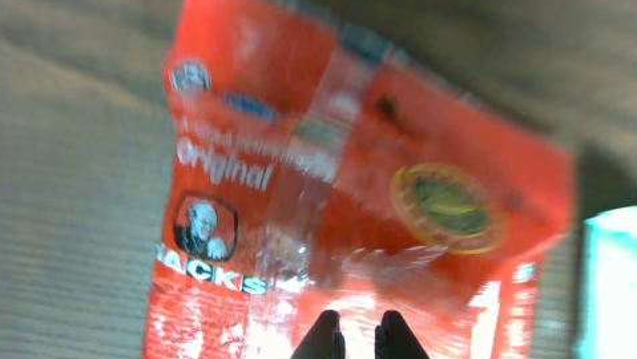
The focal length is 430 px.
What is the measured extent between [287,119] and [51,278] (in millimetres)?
98

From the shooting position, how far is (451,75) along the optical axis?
0.127 metres

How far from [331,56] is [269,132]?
0.026 metres

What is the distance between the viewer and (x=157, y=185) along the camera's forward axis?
0.139 m

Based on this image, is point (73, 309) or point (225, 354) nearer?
point (225, 354)

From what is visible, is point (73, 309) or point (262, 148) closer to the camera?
point (262, 148)

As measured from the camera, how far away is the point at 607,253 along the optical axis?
11.6cm

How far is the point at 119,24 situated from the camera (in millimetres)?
129

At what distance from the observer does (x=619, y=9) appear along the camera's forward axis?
12.0 cm

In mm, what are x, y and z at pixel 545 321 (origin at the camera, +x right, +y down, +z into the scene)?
(79, 49, 143)

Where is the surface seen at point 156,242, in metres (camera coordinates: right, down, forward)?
(-0.052, 0.020, 0.144)

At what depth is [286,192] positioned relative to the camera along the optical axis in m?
0.115

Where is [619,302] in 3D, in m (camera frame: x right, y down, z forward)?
(0.085, 0.035, 0.115)

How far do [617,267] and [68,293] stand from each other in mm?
170

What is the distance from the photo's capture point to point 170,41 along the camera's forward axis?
12.9cm

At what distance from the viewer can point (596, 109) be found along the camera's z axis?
4.99 inches

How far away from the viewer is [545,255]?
0.449 ft

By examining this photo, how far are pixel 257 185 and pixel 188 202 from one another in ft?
0.058

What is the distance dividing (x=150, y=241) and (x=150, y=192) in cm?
1.6

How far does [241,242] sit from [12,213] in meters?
0.082

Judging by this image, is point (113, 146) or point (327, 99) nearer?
point (327, 99)
